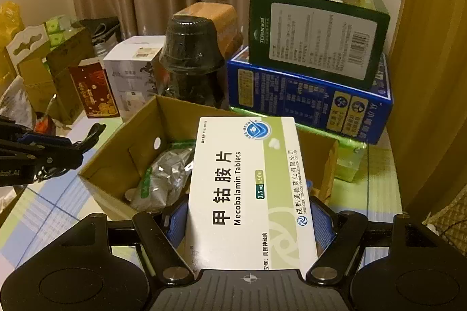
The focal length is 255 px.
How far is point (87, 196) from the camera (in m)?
0.422
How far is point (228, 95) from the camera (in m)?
0.498
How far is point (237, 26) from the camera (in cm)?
47.3
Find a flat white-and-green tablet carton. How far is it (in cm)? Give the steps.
Location: (250, 193)
Endpoints: (190, 193), (307, 193)
Size in the image = 307 − 190 = 117 px
True size ≈ 6.2 cm
Distance from the camera = focal length × true size / size in the image = 255 × 6.2 / 117 = 13.5 cm
